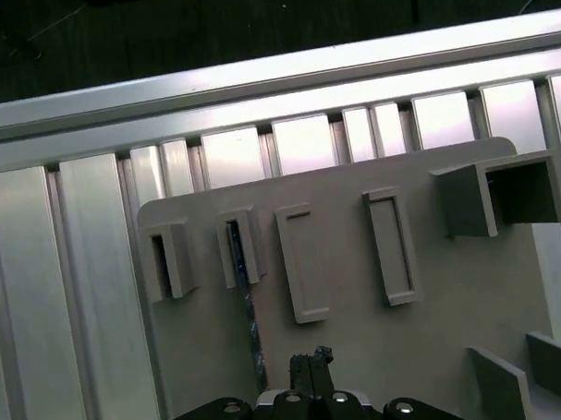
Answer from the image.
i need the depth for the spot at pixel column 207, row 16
Close to 103.0 centimetres.

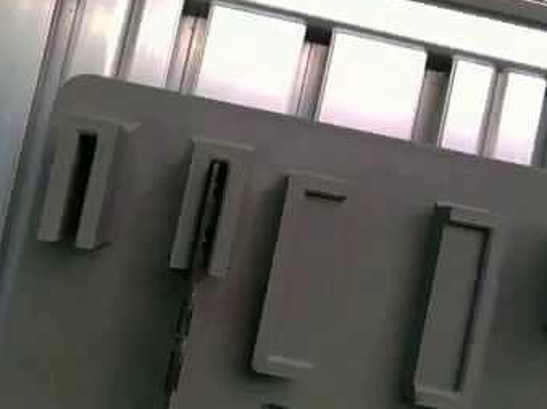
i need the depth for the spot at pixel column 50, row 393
Close to 18.9 centimetres.

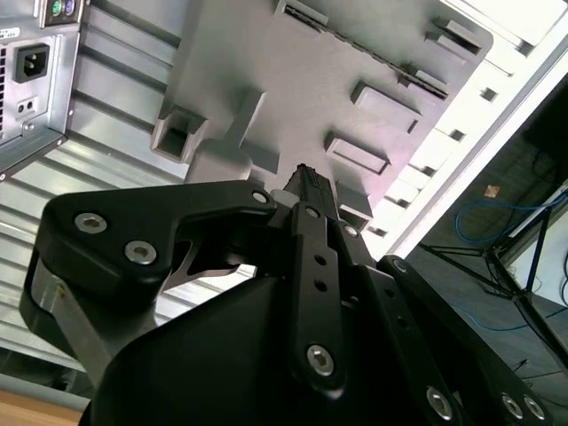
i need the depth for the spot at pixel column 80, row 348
Close to 7.3 centimetres.

